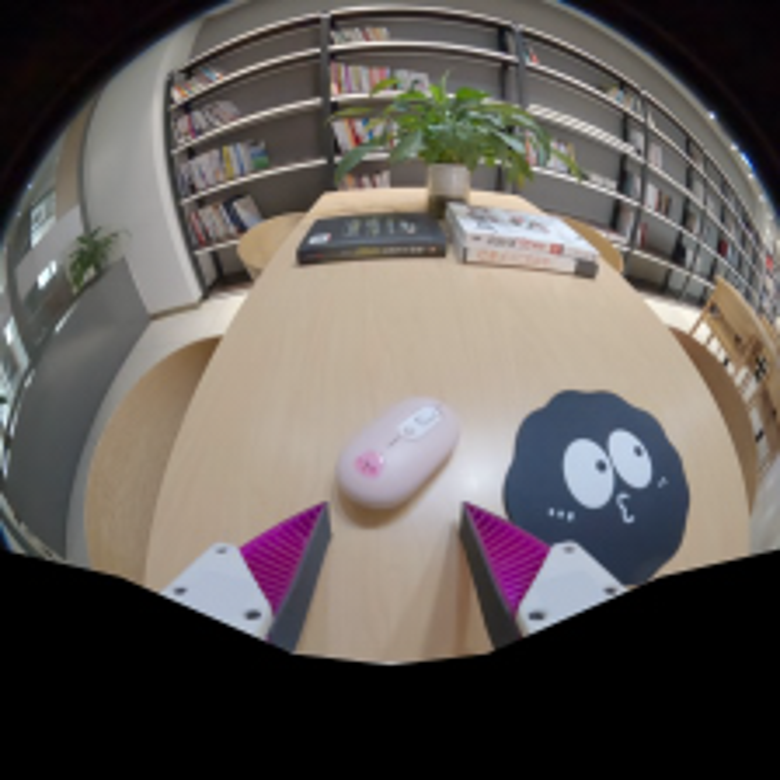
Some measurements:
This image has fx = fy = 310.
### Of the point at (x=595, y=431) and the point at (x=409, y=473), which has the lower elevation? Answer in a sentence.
Of the point at (x=595, y=431) and the point at (x=409, y=473), the point at (x=595, y=431) is lower.

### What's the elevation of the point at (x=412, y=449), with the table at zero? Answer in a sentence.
Relative to the table, the height of the point at (x=412, y=449) is 3.3 cm.

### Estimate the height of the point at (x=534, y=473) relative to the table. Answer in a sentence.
Relative to the table, the height of the point at (x=534, y=473) is 0.0 cm.

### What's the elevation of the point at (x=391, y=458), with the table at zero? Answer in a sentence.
The point at (x=391, y=458) is 3.6 cm above the table.

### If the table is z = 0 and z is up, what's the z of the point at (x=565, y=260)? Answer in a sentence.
The point at (x=565, y=260) is 2.4 cm above the table.

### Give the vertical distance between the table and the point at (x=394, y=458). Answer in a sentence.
Measured up from the table, the point at (x=394, y=458) is at 3.5 cm.

